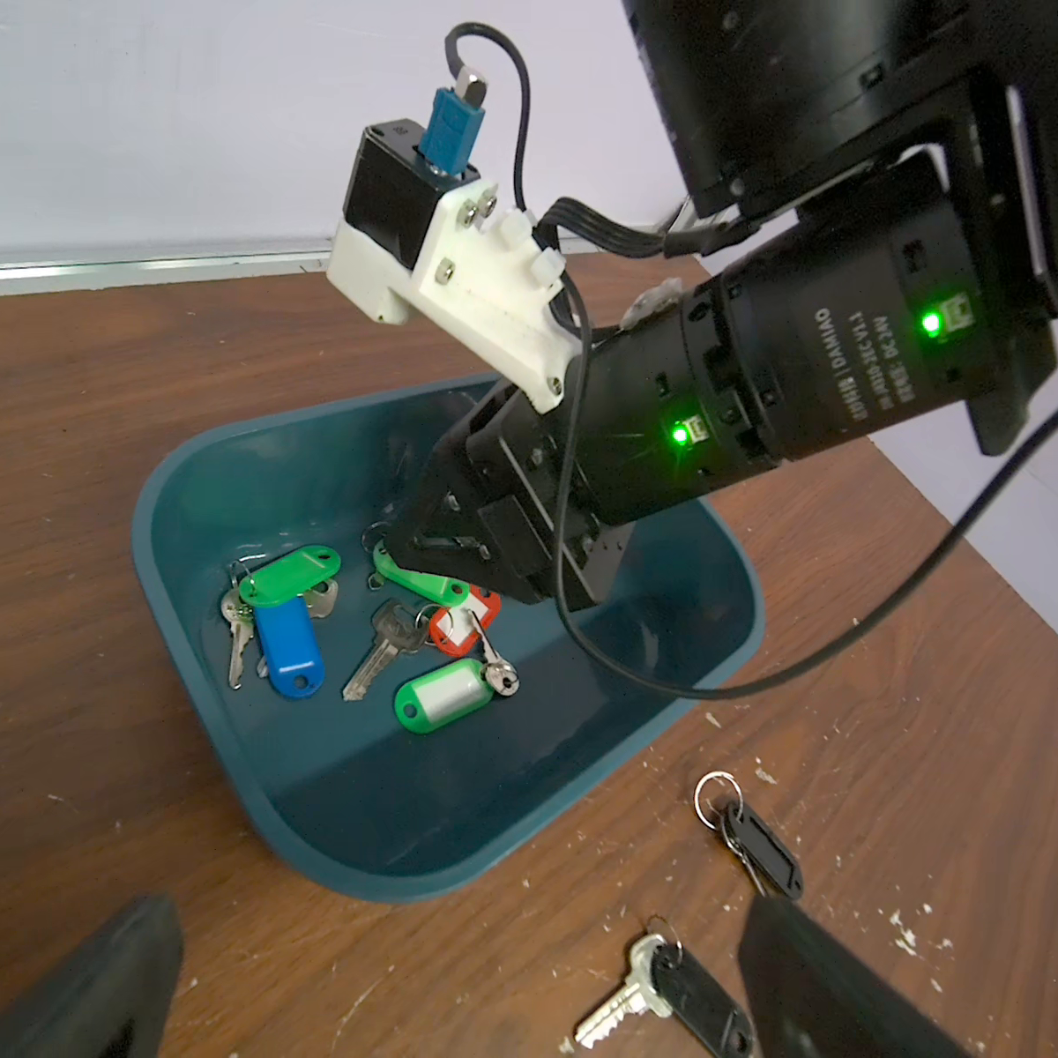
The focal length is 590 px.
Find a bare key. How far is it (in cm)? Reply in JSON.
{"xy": [403, 633], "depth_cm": 27.6}
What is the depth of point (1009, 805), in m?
0.372
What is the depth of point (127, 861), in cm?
19.7
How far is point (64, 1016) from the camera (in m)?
0.066
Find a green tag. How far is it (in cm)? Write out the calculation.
Position in the image: (302, 567)
Endpoints: (243, 601), (335, 552)
Size in pixels = √((335 − 243)² + (601 − 552)²) = 104 px
Actual size ≈ 4.6 cm
Distance from the camera = focal length × actual size ÷ size in pixels = 590 × 4.6 ÷ 104 = 26.1 cm
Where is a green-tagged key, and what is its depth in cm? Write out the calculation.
Position in the image: (450, 692)
Endpoints: (398, 716), (483, 680)
Size in pixels = √((483 − 398)² + (716 − 680)²) = 92 px
Actual size ≈ 4.1 cm
Distance from the camera = focal length × actual size ÷ size in pixels = 590 × 4.1 ÷ 92 = 26.3 cm
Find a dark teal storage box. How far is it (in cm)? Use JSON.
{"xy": [385, 809], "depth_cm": 23.5}
